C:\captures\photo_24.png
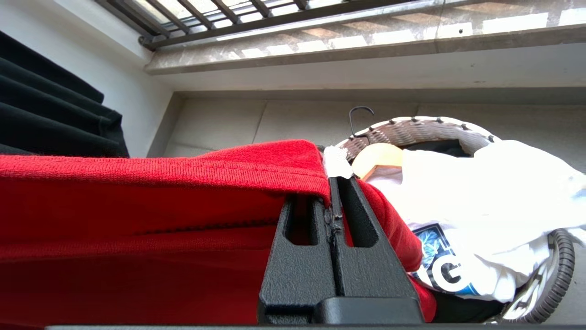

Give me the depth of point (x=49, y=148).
Approximately 0.51 m
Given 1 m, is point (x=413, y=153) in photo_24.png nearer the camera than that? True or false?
True
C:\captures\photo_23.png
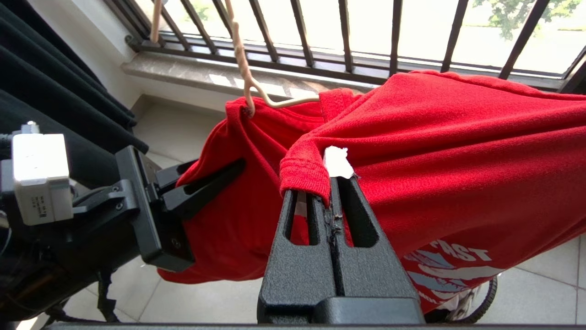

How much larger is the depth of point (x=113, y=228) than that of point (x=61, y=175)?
Approximately 0.05 m
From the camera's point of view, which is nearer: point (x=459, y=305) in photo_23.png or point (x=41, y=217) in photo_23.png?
Point (x=41, y=217) in photo_23.png
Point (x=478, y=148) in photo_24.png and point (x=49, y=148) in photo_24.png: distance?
Approximately 0.74 m
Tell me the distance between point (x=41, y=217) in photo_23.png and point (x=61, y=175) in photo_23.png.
Approximately 0.03 m
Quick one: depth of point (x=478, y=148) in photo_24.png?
Approximately 0.49 m
